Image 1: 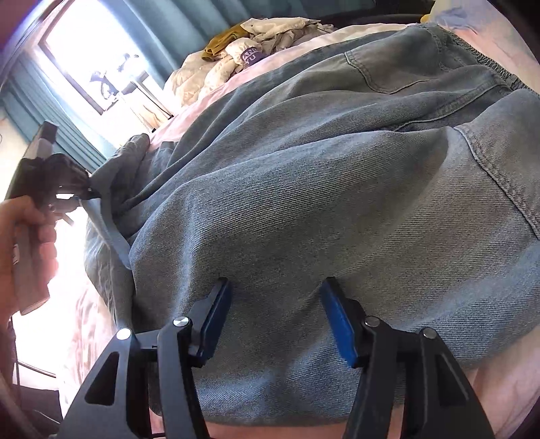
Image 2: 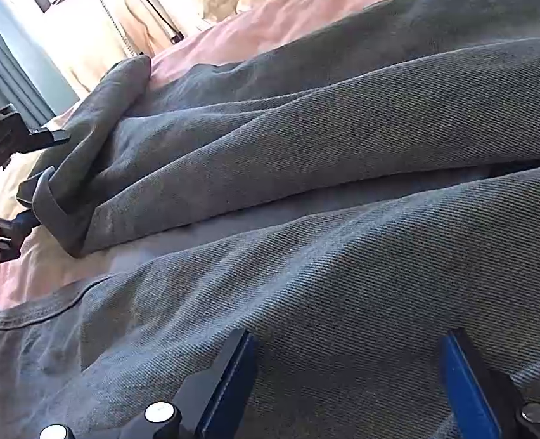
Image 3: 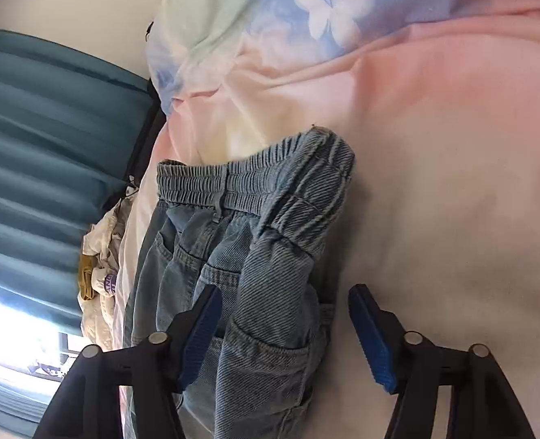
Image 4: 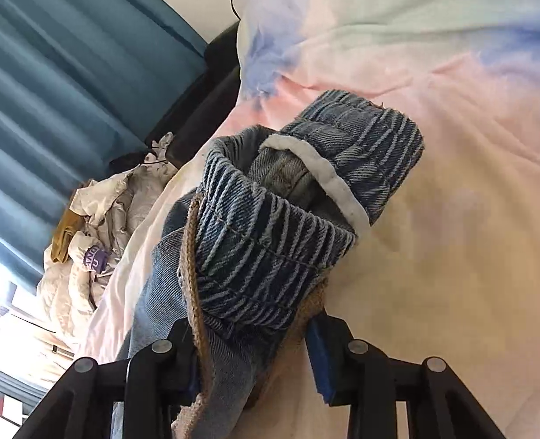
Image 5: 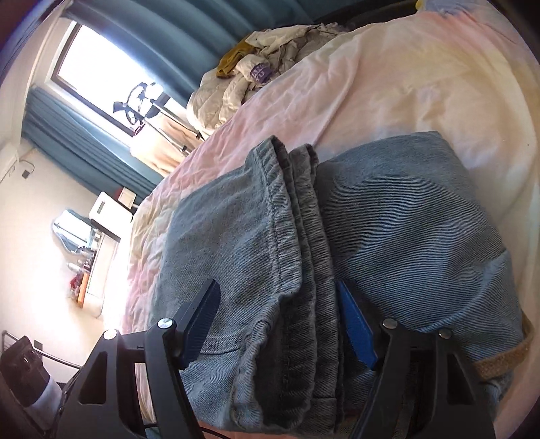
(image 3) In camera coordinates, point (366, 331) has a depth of 8.3 cm.
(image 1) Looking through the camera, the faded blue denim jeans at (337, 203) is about 9.8 cm away.
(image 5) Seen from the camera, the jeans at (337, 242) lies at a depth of 11.5 cm.
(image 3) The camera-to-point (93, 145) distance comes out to 119.6 cm.
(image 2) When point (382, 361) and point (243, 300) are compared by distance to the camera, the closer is point (382, 361).
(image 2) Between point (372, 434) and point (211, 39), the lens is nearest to point (372, 434).
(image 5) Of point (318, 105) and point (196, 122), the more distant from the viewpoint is point (196, 122).
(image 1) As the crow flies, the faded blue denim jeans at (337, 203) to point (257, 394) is 11.5 cm.
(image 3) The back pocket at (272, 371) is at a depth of 8.8 cm.
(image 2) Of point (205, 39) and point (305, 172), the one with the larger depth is point (205, 39).
